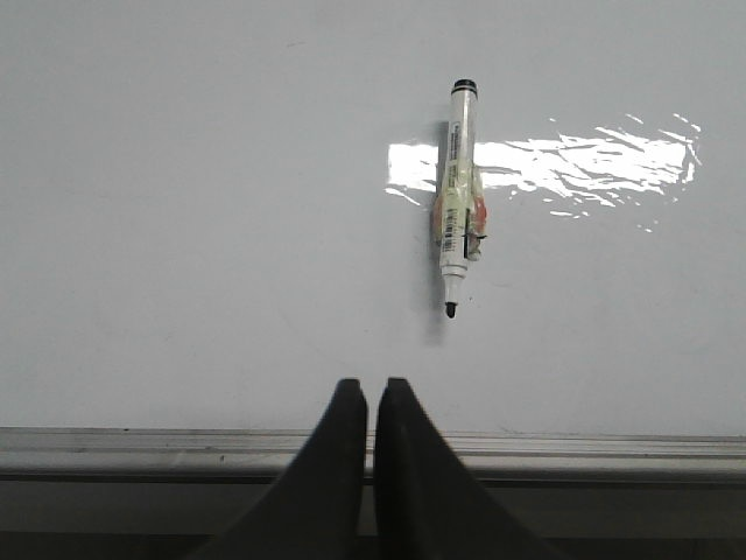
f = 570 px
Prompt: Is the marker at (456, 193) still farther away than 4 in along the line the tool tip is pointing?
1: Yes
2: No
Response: 1: Yes

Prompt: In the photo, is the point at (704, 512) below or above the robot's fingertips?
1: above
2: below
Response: 2: below

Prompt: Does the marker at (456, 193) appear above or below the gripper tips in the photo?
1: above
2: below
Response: 1: above

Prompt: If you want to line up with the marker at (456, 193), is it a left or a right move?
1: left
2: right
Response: 2: right

